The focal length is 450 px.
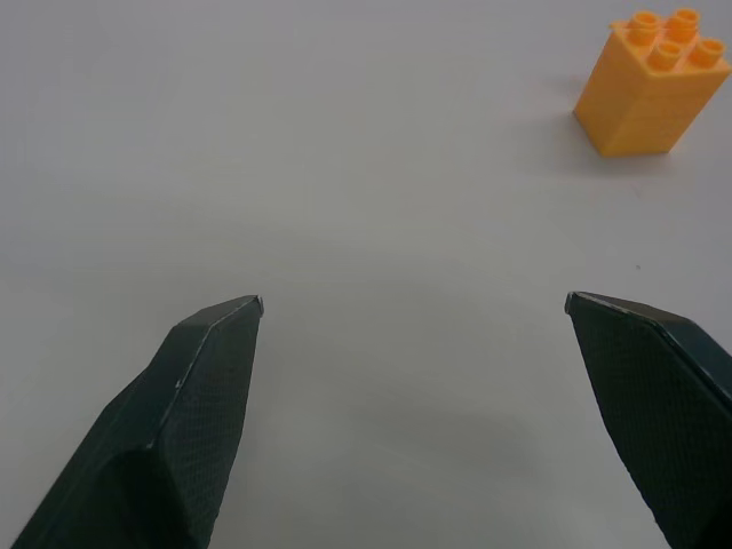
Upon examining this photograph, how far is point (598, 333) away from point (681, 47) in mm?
125

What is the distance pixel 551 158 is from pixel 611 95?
32 mm

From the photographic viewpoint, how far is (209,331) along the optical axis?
0.071 metres

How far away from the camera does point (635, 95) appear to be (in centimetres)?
15.5

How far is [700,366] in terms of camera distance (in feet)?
0.206

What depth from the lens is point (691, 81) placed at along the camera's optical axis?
150 mm

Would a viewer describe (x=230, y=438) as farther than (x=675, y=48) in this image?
No

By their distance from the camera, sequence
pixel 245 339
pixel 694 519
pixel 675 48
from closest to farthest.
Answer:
pixel 694 519 < pixel 245 339 < pixel 675 48

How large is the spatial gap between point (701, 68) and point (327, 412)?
16.5 cm

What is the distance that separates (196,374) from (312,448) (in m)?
0.045

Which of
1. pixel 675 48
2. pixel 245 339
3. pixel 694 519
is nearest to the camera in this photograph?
pixel 694 519

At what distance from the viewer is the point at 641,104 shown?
156 mm

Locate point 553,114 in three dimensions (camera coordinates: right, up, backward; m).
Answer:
(0.075, 0.065, -0.181)

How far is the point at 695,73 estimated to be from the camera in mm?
148

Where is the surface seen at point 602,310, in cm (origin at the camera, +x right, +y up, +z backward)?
(4.5, -0.7, -8.6)

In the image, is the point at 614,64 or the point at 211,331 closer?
the point at 211,331

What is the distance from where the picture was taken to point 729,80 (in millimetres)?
194

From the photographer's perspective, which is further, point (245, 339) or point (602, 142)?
point (602, 142)

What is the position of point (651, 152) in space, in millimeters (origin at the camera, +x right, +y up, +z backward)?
(110, 48, -172)

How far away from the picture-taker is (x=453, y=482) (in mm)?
94

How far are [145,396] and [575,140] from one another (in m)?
0.174

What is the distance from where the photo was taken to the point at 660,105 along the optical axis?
0.156 meters
